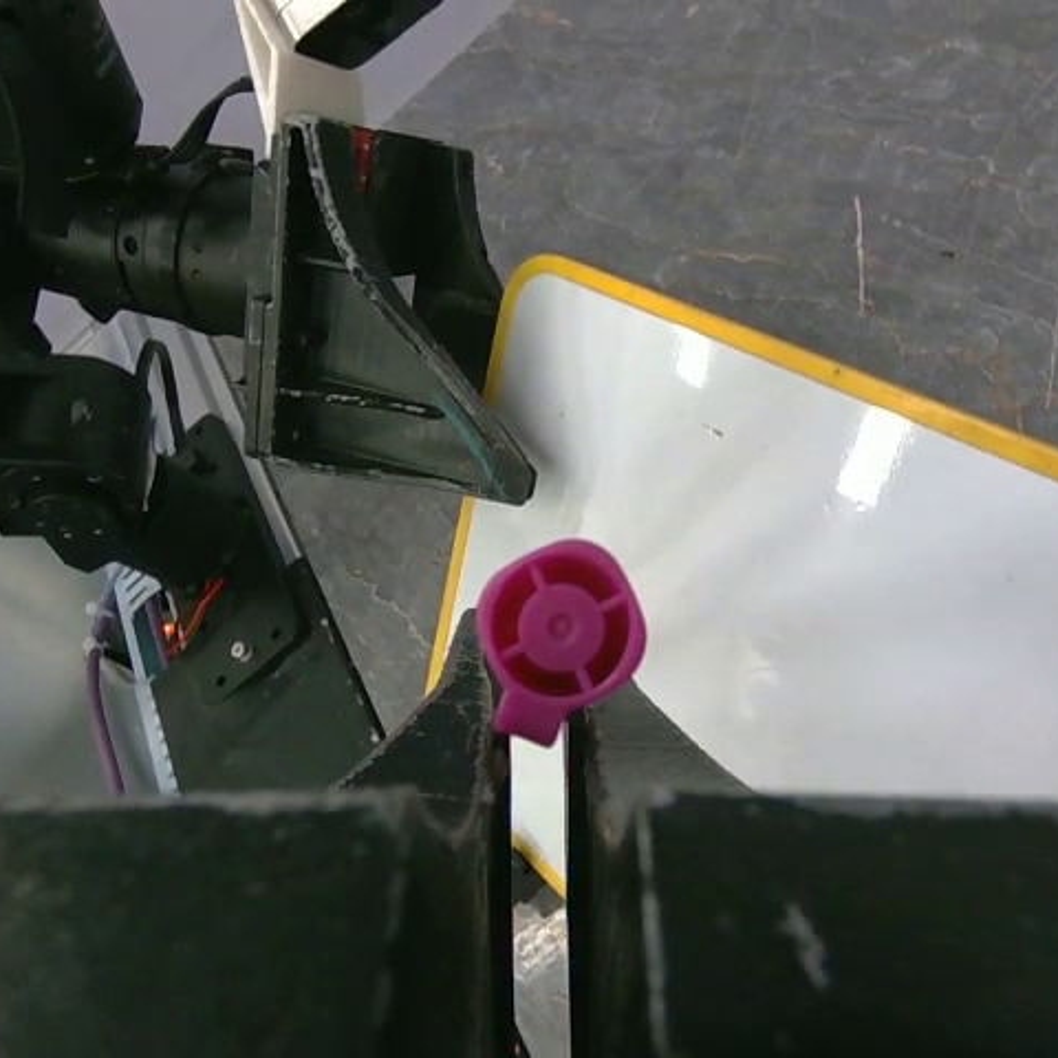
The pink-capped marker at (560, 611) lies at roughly 92 millimeters from the camera.
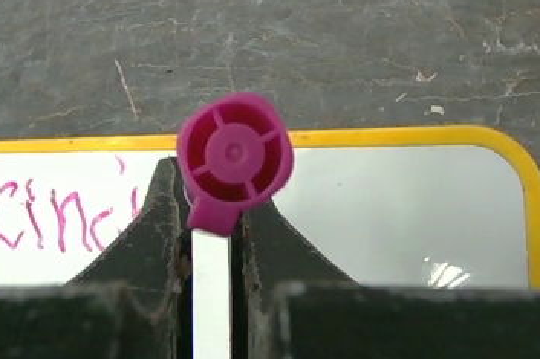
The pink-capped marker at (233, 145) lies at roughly 90 millimeters from the camera.
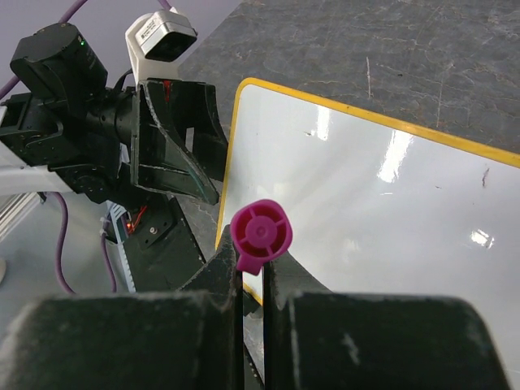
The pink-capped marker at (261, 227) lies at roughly 94 millimeters from the camera.
